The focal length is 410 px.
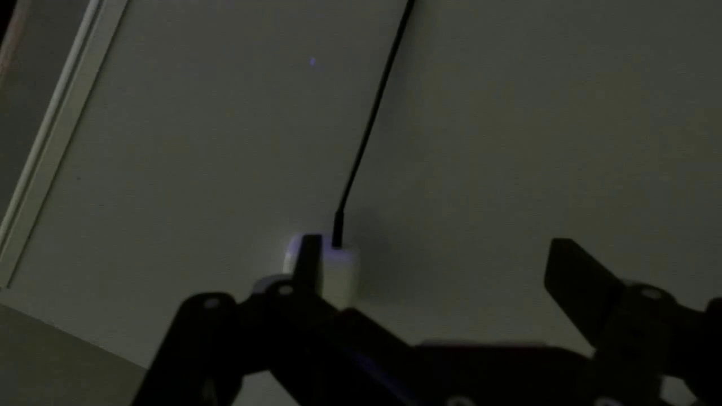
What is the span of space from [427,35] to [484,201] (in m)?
0.106

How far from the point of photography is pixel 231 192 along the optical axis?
25.8cm

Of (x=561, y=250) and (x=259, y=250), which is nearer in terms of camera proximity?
(x=561, y=250)

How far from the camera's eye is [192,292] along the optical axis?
0.280 meters

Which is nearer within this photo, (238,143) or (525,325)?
(238,143)

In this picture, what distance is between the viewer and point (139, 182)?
10.01 inches

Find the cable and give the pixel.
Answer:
(373, 115)

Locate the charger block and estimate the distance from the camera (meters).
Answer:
[339, 277], 0.271 meters

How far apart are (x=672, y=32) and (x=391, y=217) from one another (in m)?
0.190

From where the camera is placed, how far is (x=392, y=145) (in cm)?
25.1

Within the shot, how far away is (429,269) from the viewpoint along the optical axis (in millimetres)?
278

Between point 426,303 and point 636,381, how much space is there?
0.215m

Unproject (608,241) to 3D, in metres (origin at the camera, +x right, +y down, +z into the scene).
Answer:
(0.163, 0.024, 0.274)

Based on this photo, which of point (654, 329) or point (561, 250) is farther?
point (561, 250)

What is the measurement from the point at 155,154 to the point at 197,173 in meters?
0.026

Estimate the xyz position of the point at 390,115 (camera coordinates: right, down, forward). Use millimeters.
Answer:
(16, -53, 245)

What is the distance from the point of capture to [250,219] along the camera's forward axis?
264 millimetres

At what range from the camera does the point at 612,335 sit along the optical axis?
91 millimetres

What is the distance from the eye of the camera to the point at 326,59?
0.234m
